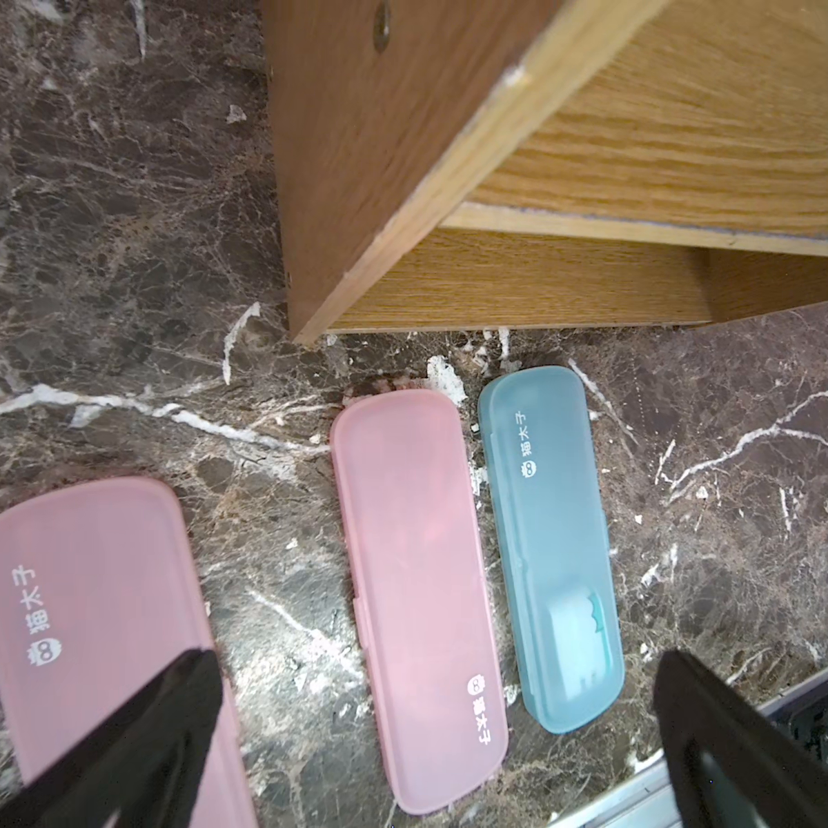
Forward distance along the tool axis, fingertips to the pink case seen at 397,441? 6 in
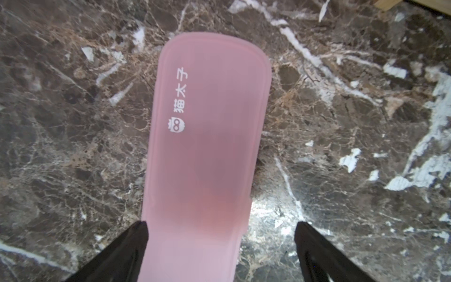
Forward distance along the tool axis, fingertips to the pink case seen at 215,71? 2 in
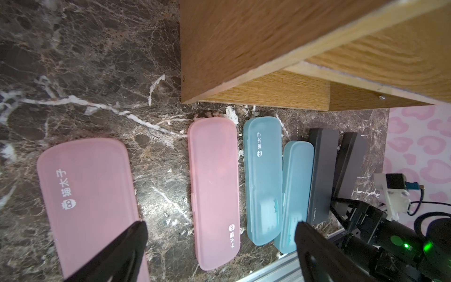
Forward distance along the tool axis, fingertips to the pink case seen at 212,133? 6 in
